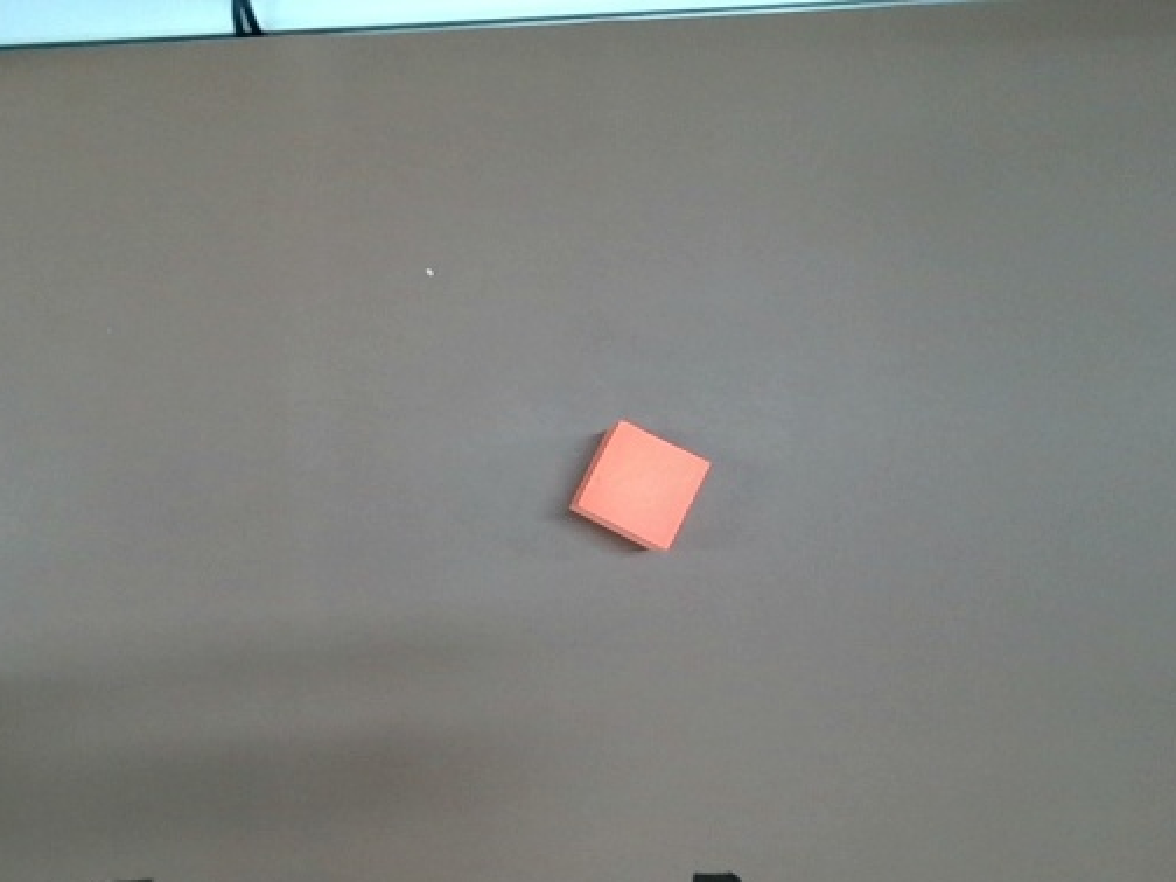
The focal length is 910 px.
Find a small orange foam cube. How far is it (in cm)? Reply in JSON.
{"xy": [638, 488], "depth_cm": 55.2}
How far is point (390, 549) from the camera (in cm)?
61.3
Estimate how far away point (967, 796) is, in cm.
61.4
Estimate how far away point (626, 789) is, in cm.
61.7
